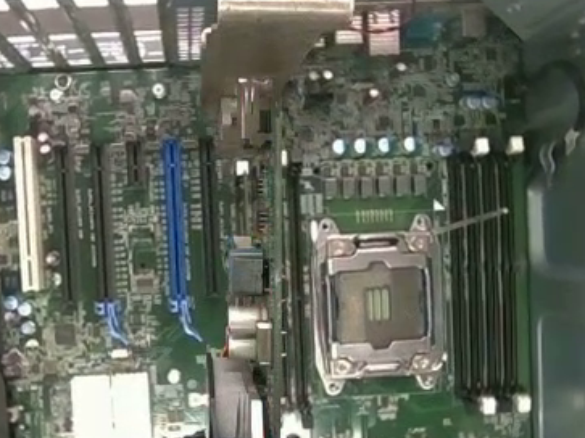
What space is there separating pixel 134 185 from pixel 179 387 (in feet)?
0.39

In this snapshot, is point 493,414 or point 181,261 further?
point 493,414

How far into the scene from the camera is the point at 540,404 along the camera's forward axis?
0.38m

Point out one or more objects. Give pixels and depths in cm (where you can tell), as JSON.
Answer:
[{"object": "gpu", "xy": [239, 401]}, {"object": "square metal socket", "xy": [381, 297], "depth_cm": 37.5}]

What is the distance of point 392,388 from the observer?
14.83 inches

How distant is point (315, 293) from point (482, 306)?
0.10 meters

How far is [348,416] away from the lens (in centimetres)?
37.2

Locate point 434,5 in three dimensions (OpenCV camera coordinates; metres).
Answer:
(0.075, -0.114, 0.360)

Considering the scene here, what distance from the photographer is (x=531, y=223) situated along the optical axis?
1.283ft

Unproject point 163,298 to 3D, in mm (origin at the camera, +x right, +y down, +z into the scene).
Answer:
(-74, 46, 358)

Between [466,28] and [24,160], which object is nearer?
[24,160]

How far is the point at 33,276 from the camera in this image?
0.33 meters

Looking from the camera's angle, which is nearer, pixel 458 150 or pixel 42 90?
pixel 42 90

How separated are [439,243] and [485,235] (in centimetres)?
2.8

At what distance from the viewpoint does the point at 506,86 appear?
0.39 metres

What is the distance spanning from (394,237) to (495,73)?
0.371 feet

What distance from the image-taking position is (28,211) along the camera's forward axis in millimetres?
336

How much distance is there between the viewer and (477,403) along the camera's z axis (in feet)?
1.22
